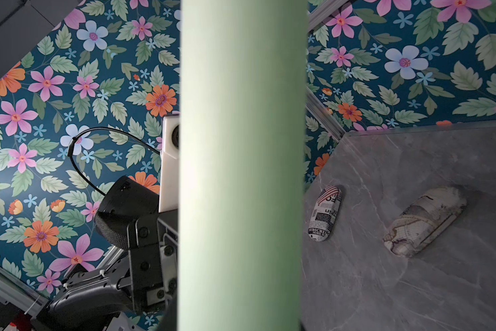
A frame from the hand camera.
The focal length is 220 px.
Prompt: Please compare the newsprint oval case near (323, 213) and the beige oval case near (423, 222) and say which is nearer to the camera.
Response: The beige oval case, by the look of it.

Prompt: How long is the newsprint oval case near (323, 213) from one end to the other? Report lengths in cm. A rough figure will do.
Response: Somewhere around 16 centimeters.

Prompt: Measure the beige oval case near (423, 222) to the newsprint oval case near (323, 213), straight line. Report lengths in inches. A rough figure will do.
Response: Approximately 9 inches.

